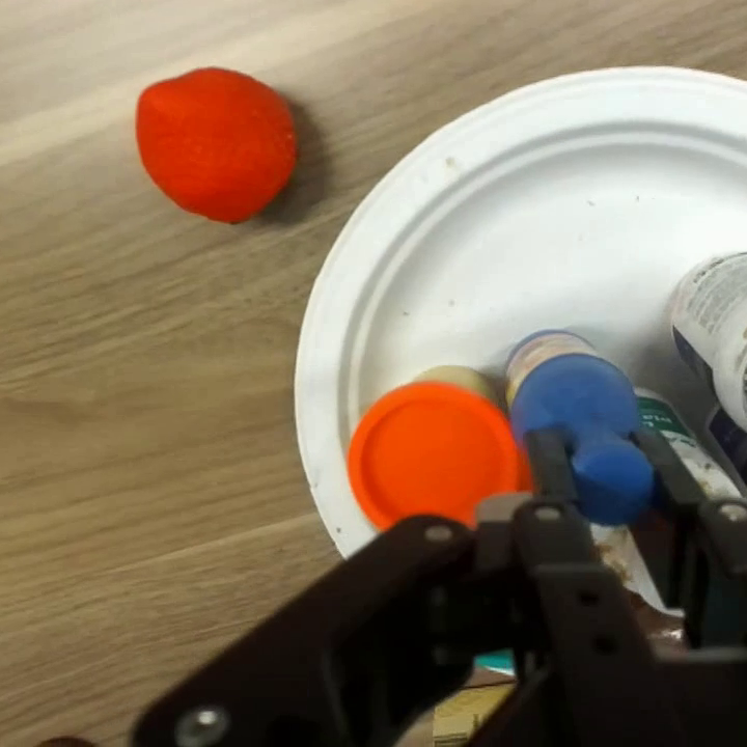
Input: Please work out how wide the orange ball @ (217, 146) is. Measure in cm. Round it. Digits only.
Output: 4
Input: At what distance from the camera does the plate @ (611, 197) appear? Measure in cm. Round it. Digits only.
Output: 25
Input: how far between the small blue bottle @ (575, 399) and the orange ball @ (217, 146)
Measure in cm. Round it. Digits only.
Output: 12
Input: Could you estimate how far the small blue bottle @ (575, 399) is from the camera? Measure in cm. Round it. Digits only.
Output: 18
